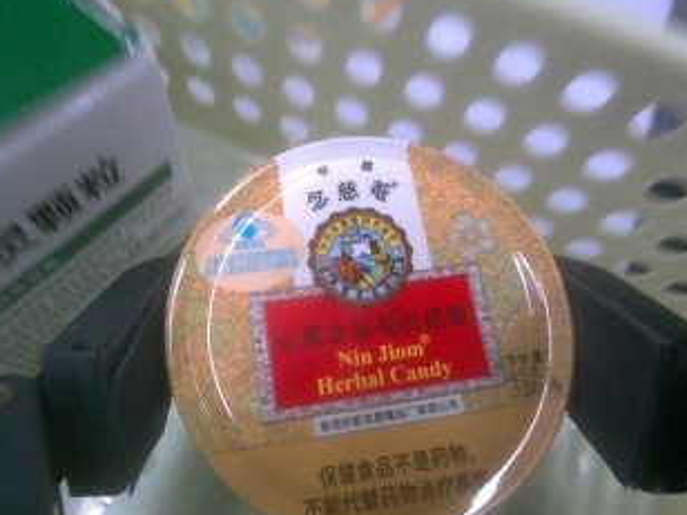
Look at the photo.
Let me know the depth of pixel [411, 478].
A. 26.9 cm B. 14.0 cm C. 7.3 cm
C.
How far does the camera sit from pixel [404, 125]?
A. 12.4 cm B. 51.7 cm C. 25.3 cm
A.
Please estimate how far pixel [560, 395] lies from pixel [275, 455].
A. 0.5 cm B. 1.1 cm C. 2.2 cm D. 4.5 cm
D.
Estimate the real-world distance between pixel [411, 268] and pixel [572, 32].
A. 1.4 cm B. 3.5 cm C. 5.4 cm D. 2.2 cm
C.
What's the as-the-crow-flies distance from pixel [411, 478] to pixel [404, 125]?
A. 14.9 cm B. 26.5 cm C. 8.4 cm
C.
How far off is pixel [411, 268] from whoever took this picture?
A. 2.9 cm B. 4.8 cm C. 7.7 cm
C.
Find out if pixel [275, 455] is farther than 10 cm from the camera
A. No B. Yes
A.
